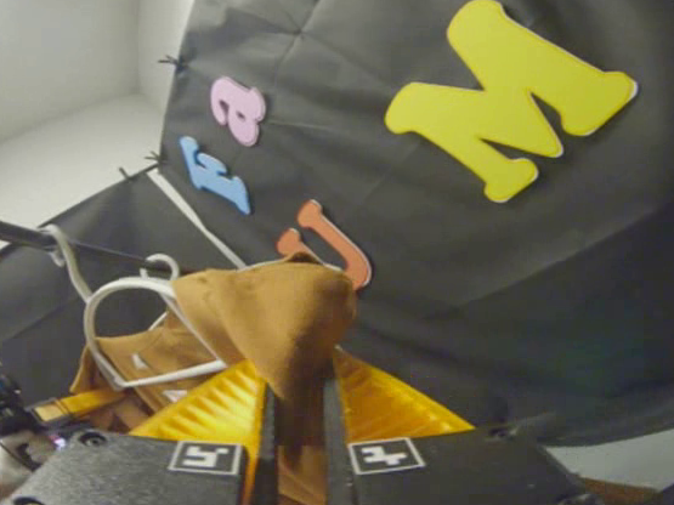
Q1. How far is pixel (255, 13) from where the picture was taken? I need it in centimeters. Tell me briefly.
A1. Close to 58.9 cm.

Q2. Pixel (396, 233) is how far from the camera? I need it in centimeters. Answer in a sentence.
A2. The depth is 79.7 cm.

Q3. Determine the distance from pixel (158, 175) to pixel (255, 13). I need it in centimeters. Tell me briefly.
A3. Around 101.3 cm.

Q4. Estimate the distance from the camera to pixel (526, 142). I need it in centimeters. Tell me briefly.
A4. Depth: 47.8 cm.

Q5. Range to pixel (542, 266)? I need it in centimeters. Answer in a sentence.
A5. The camera is 60.4 cm from pixel (542, 266).

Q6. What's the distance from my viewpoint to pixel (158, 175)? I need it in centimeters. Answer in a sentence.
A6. It's roughly 138.7 cm from the lens.

